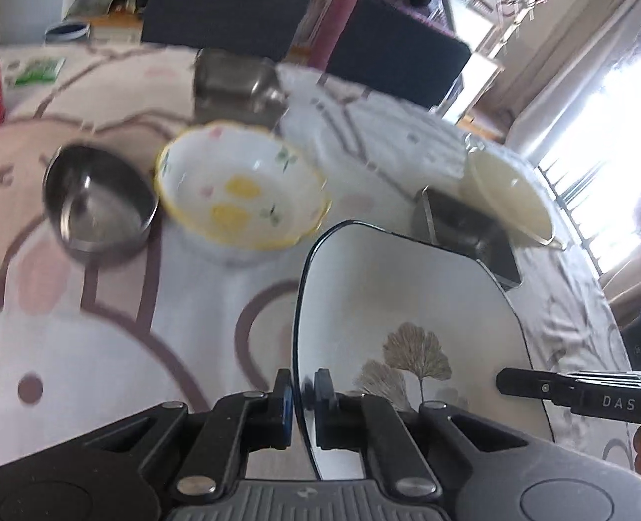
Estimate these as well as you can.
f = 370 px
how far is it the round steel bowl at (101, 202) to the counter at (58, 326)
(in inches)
4.6 inches
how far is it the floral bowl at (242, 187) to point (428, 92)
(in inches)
38.1 inches
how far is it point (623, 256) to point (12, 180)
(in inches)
116.4 inches
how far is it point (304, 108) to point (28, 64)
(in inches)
16.1 inches
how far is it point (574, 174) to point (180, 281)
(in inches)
124.4 inches
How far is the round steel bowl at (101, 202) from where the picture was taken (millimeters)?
278 millimeters
